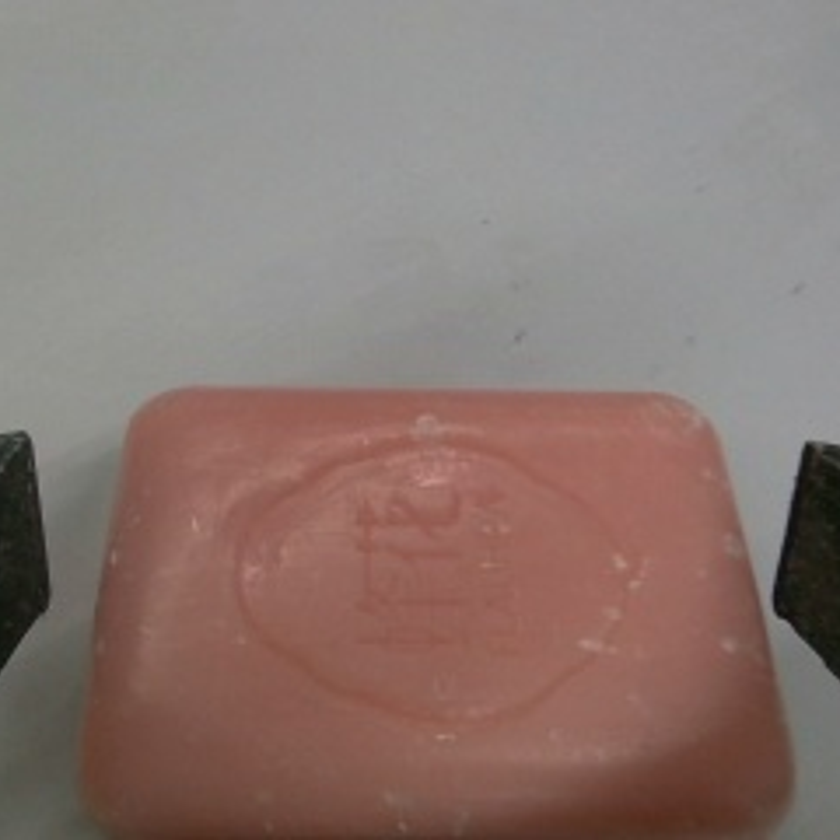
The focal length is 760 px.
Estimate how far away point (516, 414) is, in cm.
9.4
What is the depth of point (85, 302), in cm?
13.4
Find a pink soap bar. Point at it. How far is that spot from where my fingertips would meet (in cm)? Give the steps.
Where the fingertips would meet: at (397, 470), depth: about 11.4 cm
Pink soap bar: at (432, 635), depth: about 8.2 cm
Forward = object depth - fingertip depth = 8.2 - 11.4 = -3.2 cm
Right of the fingertips: about 0.1 cm
Down from the fingertips: about 1.6 cm
Total distance = sqrt(forward^2 + right^2 + down^2) = sqrt((-3.2)^2 + 0.1^2 + 1.6^2) = 3.6 cm
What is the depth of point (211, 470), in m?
0.090
